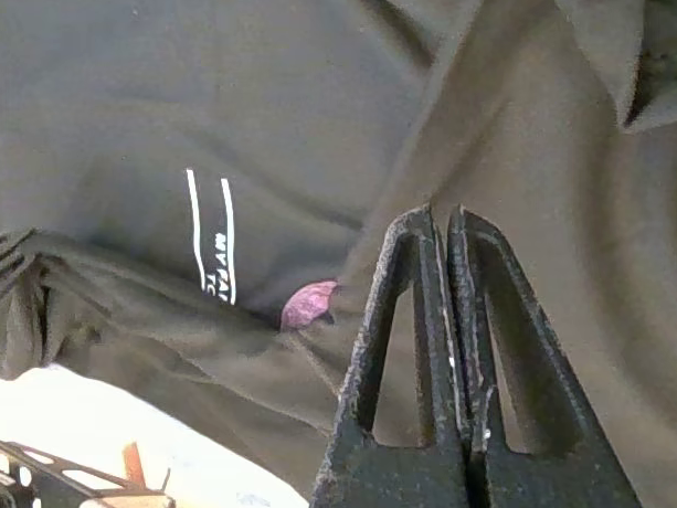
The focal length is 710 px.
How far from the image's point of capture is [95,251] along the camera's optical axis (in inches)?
13.97

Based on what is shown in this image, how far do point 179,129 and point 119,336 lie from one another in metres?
0.123

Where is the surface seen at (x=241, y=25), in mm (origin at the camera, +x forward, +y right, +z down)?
(255, -34, -81)

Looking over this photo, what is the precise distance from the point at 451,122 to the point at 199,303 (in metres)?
0.164

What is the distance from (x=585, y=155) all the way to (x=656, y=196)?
1.9 centimetres

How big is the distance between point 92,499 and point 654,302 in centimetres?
54.4

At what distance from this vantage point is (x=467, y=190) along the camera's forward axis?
0.193 metres

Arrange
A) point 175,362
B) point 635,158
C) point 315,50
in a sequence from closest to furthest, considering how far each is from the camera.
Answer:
point 635,158
point 315,50
point 175,362

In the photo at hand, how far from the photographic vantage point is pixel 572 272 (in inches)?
6.97

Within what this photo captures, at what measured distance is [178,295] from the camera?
31.9 cm

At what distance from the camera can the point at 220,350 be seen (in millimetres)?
294

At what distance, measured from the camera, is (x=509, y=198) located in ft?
0.603

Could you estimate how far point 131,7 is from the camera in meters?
0.292

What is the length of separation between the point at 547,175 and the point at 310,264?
0.113 metres

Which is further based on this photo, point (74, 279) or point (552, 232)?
point (74, 279)

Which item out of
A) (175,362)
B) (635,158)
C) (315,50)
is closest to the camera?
(635,158)

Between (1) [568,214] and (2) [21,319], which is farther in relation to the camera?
(2) [21,319]

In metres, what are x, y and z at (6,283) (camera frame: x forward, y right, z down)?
(0.373, -0.170, 0.015)

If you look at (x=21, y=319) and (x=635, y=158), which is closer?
(x=635, y=158)

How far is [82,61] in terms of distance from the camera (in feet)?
1.066

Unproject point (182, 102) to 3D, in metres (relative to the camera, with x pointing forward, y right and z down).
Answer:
(0.290, -0.062, -0.061)

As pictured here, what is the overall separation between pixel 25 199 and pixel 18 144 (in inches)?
1.23

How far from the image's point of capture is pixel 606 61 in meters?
0.140
